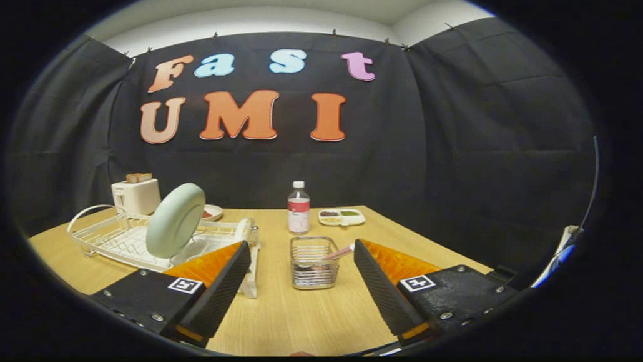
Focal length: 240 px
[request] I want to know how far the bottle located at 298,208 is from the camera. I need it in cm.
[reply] 57.7
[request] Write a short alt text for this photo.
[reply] A two-fingered gripper reaches over a wooden table holding a dish rack, a wire basket and a bottle.
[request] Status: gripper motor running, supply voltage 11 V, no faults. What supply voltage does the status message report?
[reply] 11 V
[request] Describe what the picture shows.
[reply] A fisheye view shows gripper fingers over a light wooden table with a white dish rack, a green plate, a toaster, a bottle, a small wire basket and a divided dish, in front of black curtains with colourful letters.
